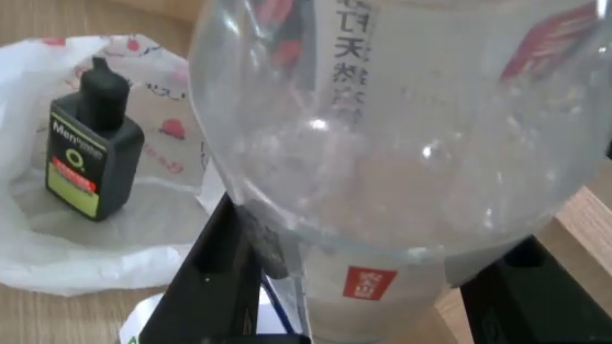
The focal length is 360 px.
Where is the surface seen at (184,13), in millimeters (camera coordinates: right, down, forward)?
(-221, -288, 666)

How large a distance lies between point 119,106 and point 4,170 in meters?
0.10

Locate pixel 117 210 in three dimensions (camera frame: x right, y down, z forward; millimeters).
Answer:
(-175, 36, 339)

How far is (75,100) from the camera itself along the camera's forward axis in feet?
0.92

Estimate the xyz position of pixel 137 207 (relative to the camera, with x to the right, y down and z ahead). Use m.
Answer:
(-0.163, 0.034, 0.353)

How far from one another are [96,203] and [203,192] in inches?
4.49

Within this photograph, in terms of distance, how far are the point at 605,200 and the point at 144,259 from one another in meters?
0.32

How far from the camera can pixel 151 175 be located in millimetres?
392

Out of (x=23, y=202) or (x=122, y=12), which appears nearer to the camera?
(x=23, y=202)

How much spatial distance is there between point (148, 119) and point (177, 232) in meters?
0.17

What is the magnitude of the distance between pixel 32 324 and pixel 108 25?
460mm

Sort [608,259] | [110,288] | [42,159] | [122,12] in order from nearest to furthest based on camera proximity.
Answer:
1. [608,259]
2. [110,288]
3. [42,159]
4. [122,12]

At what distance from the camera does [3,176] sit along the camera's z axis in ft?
0.92

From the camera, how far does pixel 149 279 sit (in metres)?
0.28

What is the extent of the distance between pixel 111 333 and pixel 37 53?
0.23 m

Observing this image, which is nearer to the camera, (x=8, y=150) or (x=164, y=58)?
(x=8, y=150)

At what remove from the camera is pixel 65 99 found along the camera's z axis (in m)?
0.28

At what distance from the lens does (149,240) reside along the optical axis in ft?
1.08

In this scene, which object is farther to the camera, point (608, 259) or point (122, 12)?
point (122, 12)

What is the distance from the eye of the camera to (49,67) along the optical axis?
0.28 m

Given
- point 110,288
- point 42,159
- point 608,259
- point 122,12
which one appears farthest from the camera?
point 122,12

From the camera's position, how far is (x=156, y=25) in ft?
2.05

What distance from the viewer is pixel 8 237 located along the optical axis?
247mm
